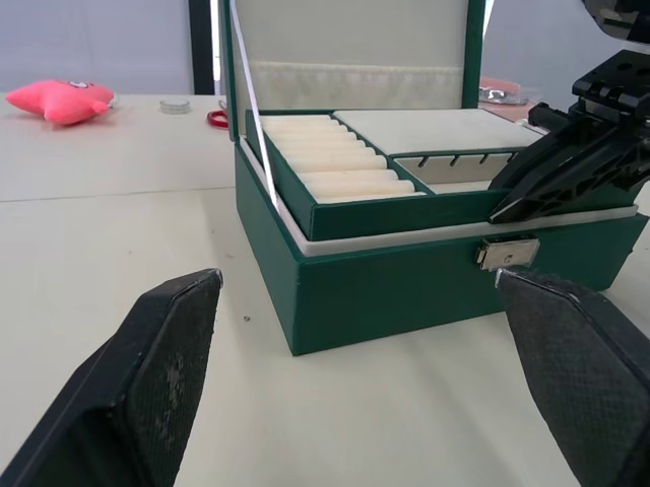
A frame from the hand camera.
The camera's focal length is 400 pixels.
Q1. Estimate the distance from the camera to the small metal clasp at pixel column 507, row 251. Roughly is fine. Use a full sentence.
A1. The camera is separated from the small metal clasp at pixel column 507, row 251 by 20 cm.

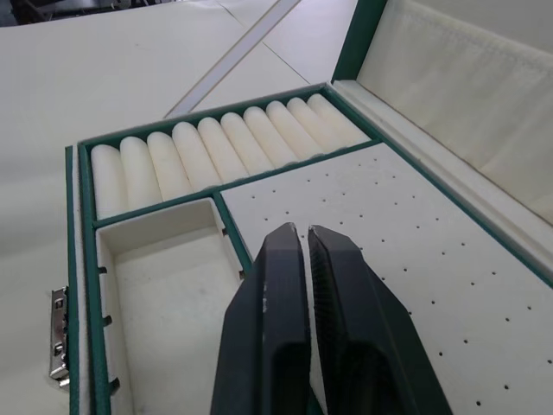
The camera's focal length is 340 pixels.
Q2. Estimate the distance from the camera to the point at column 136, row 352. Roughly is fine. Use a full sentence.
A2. The camera is separated from the point at column 136, row 352 by 12 cm.

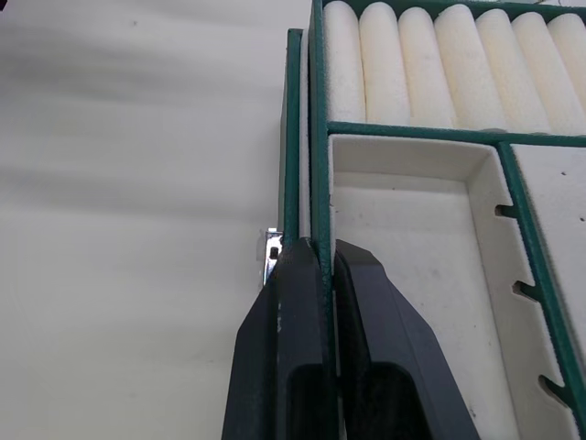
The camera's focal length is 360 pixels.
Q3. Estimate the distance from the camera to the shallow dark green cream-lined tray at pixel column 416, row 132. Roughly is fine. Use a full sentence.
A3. The camera is separated from the shallow dark green cream-lined tray at pixel column 416, row 132 by 11 cm.

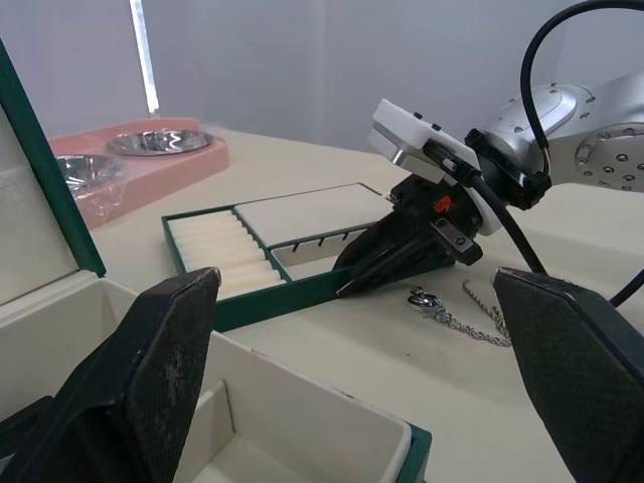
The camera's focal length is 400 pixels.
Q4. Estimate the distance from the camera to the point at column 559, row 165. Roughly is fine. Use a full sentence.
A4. The camera is separated from the point at column 559, row 165 by 25 cm.

